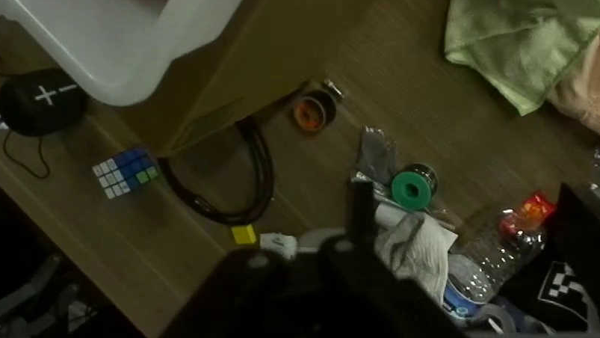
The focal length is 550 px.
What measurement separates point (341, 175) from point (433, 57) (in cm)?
20.6

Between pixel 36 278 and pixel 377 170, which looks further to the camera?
pixel 36 278

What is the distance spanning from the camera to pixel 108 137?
0.935 meters

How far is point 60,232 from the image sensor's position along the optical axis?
112.7cm

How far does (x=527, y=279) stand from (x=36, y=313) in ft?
9.052

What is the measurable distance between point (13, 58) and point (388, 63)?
692mm

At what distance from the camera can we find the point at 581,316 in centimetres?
57.7

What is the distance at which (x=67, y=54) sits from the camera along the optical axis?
1.088 ft

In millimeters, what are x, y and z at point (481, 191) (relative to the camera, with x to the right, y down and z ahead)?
(211, 27, 619)

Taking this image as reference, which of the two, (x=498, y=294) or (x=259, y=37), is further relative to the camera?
(x=498, y=294)

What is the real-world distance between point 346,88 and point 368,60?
0.048m

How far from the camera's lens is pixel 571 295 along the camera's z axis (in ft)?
1.901

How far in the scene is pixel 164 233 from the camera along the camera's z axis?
95.6 cm

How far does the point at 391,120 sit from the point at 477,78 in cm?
11.7

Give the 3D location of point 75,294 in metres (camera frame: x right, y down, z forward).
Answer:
(-1.033, 0.578, 2.743)

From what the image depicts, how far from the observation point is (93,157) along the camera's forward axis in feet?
3.201

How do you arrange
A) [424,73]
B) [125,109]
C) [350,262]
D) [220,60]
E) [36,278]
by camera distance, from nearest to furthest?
[350,262] < [220,60] < [125,109] < [424,73] < [36,278]

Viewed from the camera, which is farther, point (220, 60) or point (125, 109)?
point (125, 109)

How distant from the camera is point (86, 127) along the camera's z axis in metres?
0.955

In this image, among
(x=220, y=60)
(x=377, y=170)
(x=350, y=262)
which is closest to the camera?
(x=350, y=262)

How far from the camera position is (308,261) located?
128mm

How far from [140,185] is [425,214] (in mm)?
507

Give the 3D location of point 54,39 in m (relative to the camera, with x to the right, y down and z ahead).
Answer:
(-0.141, -0.076, 0.333)
